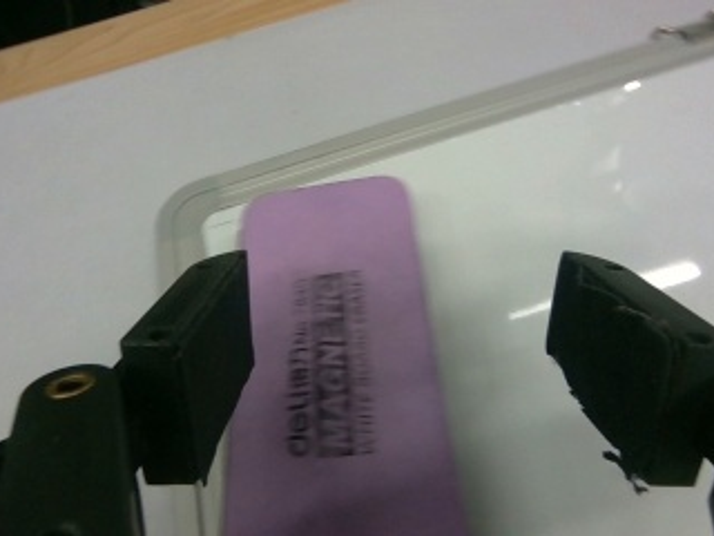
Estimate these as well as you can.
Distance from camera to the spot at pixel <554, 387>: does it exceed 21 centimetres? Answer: No.
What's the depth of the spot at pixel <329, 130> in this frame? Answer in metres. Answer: 0.208 metres.
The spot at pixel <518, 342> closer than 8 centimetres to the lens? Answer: No.
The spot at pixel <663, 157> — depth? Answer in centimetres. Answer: 16.5 centimetres.
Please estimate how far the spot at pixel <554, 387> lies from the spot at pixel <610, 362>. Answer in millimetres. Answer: 54 millimetres.
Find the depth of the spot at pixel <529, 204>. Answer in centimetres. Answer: 16.4 centimetres.
